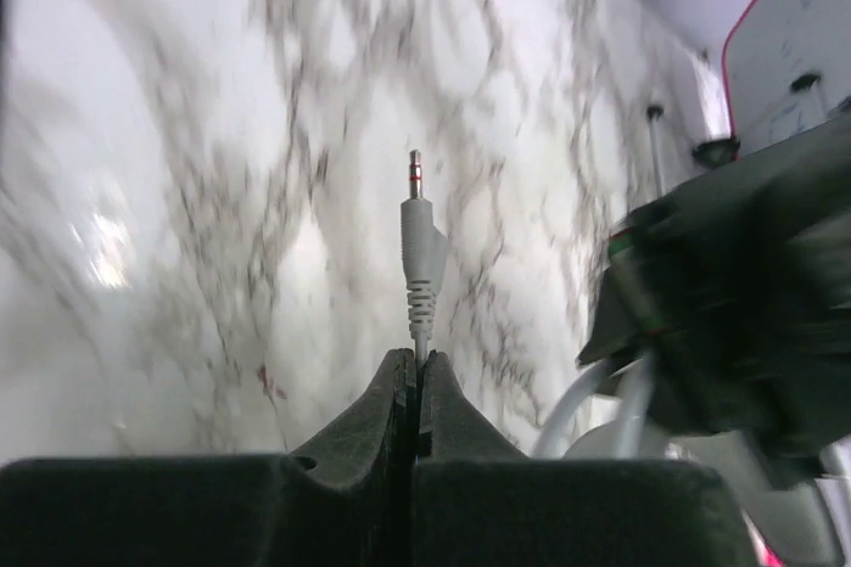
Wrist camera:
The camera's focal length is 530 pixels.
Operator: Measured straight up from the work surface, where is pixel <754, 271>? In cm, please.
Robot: It's 13.4 centimeters up.
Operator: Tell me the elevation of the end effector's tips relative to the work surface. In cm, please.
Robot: I'd estimate 5.9 centimeters.
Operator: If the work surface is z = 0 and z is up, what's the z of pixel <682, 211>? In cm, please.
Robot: It's 12.2 centimeters up.
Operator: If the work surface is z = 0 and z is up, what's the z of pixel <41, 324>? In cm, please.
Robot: Its height is 0.0 centimeters.
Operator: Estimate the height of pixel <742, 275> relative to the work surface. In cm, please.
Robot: Its height is 13.1 centimeters.
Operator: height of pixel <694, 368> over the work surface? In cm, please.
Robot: Its height is 11.7 centimeters.
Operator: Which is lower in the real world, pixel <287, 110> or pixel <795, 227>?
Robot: It's pixel <287, 110>.
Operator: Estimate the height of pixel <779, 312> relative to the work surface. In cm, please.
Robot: Its height is 13.8 centimeters.
